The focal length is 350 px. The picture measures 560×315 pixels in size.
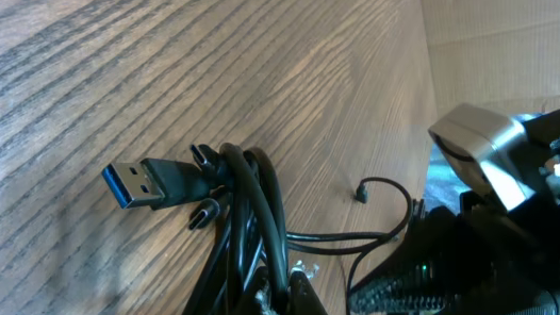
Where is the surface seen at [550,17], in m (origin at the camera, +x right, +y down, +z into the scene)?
(0.570, -0.295, 0.715)

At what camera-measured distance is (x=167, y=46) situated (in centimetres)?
17.4

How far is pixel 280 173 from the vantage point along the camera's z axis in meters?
0.256

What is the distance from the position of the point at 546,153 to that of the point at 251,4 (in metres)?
0.191

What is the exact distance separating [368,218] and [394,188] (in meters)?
0.127

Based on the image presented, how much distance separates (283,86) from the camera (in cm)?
26.7

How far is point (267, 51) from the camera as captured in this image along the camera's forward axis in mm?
251

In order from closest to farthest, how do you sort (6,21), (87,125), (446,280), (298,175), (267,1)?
(6,21)
(87,125)
(446,280)
(267,1)
(298,175)

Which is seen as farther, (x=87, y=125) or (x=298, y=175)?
(x=298, y=175)

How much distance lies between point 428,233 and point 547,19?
78.5cm

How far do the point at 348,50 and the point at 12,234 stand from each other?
34.9 cm

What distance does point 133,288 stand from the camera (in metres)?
0.151

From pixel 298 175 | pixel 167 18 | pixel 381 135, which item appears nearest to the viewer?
pixel 167 18

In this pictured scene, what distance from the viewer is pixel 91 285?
0.136m

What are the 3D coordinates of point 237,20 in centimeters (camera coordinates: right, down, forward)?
(-2.7, -8.7, 22.2)

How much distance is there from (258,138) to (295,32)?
4.22 inches

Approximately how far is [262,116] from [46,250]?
150 mm

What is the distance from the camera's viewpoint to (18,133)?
11.8 centimetres

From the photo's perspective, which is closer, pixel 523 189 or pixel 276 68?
pixel 523 189

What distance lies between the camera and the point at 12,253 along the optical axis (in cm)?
11.5

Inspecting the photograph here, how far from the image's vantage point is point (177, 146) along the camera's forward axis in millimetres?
176

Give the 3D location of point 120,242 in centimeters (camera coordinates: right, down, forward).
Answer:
(-6.8, 3.6, 14.7)

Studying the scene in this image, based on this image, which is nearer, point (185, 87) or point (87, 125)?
point (87, 125)
